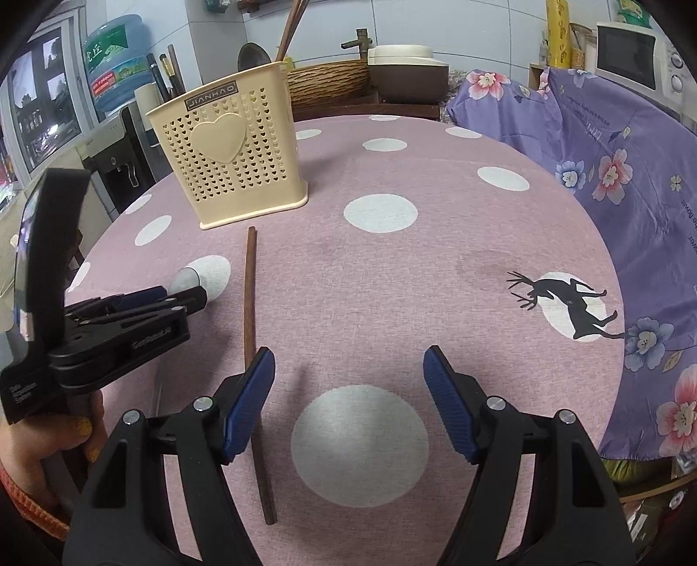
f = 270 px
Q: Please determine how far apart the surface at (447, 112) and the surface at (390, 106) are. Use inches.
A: About 6.5 in apart.
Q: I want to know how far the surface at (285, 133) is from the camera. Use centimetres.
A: 21.7 cm, roughly.
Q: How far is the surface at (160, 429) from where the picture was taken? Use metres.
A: The camera is 0.060 m from the surface at (160, 429).
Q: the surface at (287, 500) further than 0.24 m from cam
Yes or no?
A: No.
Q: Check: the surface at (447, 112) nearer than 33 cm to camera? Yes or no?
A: No.
